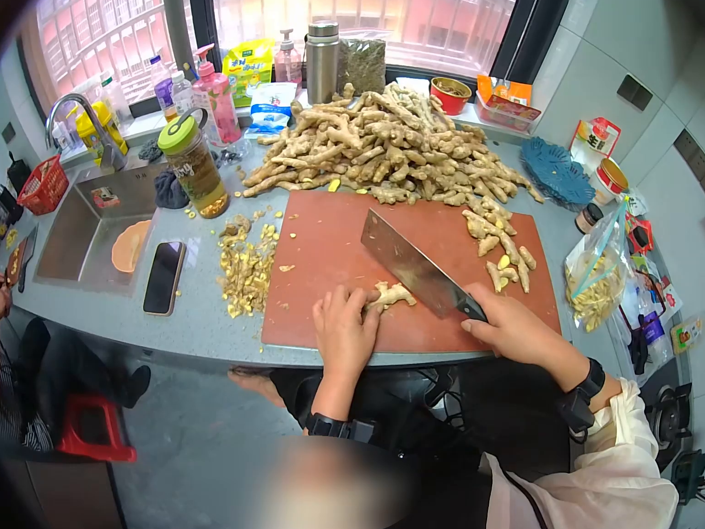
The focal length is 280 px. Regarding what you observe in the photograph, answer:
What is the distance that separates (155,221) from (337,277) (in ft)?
1.451

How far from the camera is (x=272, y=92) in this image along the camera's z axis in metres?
0.624

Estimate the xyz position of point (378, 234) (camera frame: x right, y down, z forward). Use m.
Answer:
(0.037, -0.043, 0.401)

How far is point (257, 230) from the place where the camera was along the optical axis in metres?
0.508

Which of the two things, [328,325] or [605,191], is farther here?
[605,191]

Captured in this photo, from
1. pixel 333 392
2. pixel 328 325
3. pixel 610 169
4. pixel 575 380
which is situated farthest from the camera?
pixel 610 169

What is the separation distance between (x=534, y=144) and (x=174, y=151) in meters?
0.899

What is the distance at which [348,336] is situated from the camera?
36.1 cm

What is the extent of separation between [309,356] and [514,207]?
55.1 centimetres

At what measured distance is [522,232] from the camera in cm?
51.4

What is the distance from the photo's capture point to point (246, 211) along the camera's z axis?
1.727 ft

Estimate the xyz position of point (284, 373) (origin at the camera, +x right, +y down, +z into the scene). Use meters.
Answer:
(-0.176, 0.276, 0.665)

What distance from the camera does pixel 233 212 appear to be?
0.525 meters

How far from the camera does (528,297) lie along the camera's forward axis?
0.450m

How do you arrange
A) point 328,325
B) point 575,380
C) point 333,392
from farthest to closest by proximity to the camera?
point 328,325, point 333,392, point 575,380

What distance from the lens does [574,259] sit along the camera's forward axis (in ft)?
1.454

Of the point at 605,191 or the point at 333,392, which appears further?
the point at 605,191

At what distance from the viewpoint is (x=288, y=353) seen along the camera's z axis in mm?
410

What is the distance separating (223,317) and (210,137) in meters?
0.480

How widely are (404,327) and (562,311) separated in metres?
0.342

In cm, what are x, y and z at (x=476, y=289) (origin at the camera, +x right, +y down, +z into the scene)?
(15.3, 3.2, 32.2)

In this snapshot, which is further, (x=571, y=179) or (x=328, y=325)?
(x=571, y=179)

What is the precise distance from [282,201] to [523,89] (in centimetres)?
81.4
